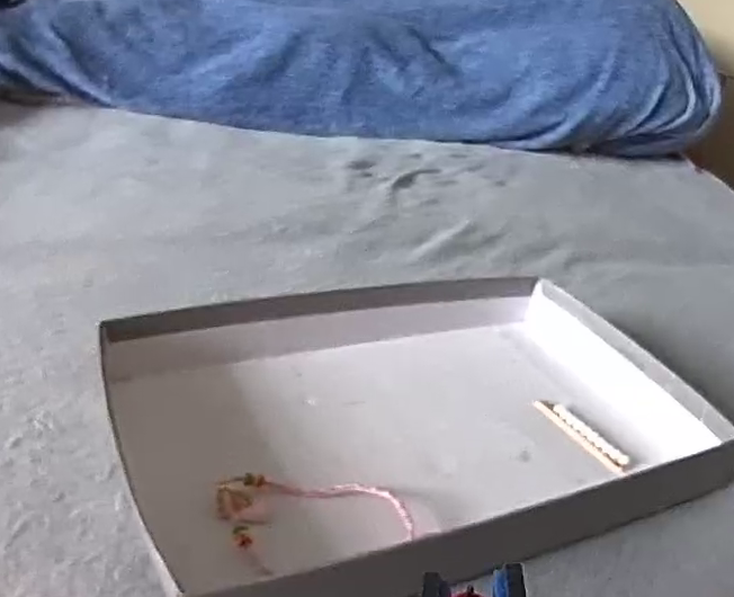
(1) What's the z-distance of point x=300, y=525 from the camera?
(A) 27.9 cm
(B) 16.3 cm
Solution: (A) 27.9 cm
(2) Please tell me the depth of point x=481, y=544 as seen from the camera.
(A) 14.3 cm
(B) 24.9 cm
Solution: (B) 24.9 cm
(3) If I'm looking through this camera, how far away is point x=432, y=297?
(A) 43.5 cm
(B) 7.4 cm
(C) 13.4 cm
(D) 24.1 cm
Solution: (A) 43.5 cm
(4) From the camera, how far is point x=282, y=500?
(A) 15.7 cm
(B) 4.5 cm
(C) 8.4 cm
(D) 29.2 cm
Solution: (D) 29.2 cm
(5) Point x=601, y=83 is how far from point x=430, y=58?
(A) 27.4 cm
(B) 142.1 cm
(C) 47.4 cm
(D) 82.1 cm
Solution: (A) 27.4 cm
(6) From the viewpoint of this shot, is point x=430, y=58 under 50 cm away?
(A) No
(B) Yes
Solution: (A) No
